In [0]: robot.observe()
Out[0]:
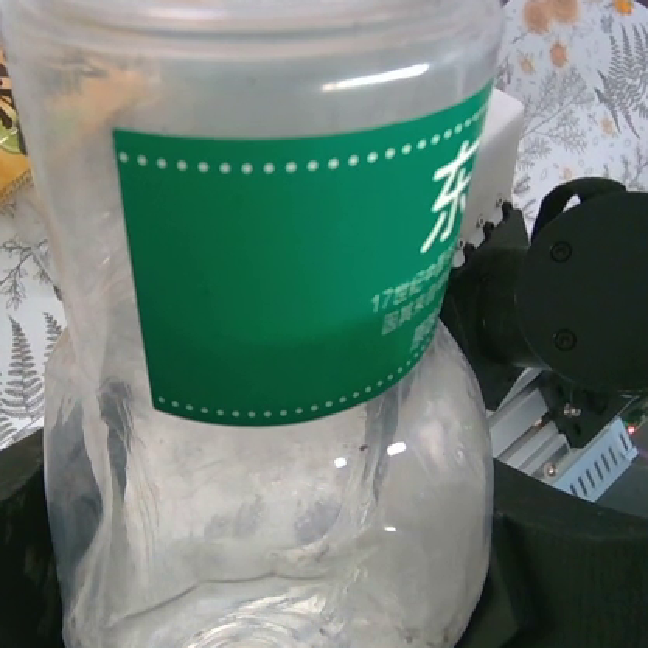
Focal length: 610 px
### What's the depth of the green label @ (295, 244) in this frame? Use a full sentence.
The green label @ (295, 244) has a depth from the camera of 6.7 cm.

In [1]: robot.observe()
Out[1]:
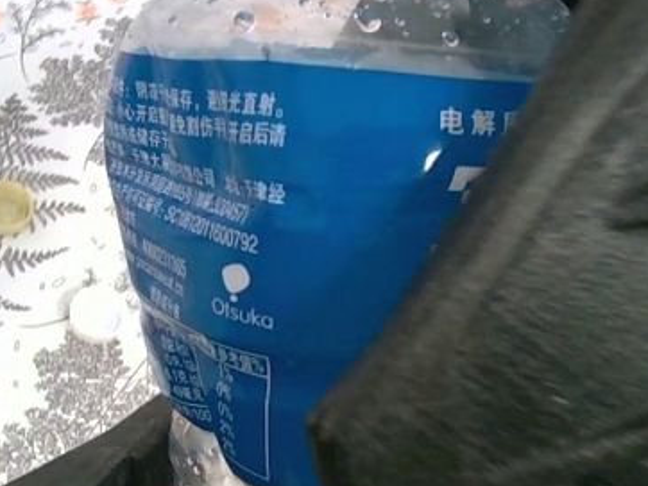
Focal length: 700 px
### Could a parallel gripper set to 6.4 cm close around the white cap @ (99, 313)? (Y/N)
Y.

